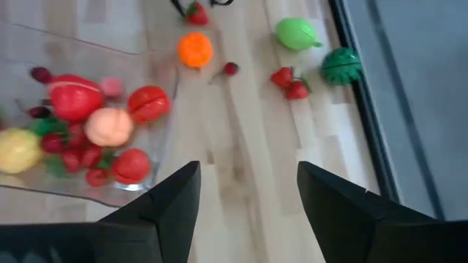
- If a tracker's offset is estimated x minus true x (rightward positive), and it put the estimate on the red cherry @ [96, 174] when the truth was the toy watermelon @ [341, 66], is the offset positive or negative?
= negative
- Turn the image upside down: which of the toy watermelon or the red cherry @ [96, 174] would now appear lower?
= the toy watermelon
- Which side of the red cherry @ [96, 174], right or left as the camera sees it, would you poke so that it slides farther from the toy watermelon?
= right
- In a left-right flipped copy of this image, is the light green fruit @ [296, 36] to the left or right of the gripper?
= left
